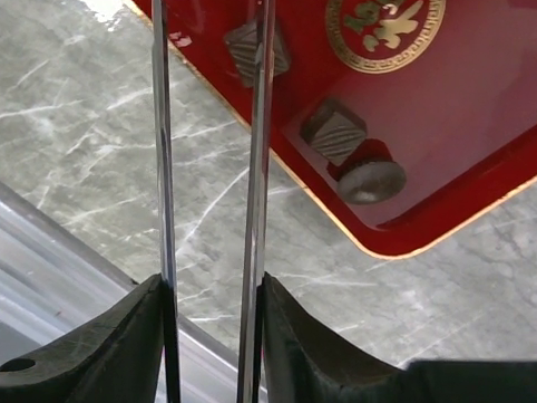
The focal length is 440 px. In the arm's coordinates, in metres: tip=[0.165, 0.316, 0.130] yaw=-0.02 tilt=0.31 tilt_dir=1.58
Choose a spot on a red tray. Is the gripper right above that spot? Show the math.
Red tray: pixel (462, 93)
Where the gripper would land: (222, 152)
Offset right in the image ~ 0.125 m
Offset up in the image ~ 0.034 m
Image right, in the arm's axes = (cos(yaw), sin(yaw)) = (cos(-0.02), sin(-0.02)) = (1.000, -0.020)
Image up, in the arm's axes = (-sin(yaw), cos(yaw)) = (0.020, 1.000)
Move = offset right * image right + offset up * image up = 0.125 * (1.000, -0.020) + 0.034 * (0.020, 1.000) = (0.126, 0.032) m
Target = tip + move = (0.165, 0.316) + (0.126, 0.032) = (0.291, 0.348) m
Distance to move = sqrt(0.126**2 + 0.032**2) = 0.130 m
Lined up (within 0.02 m)? 0.130 >= 0.02, so no
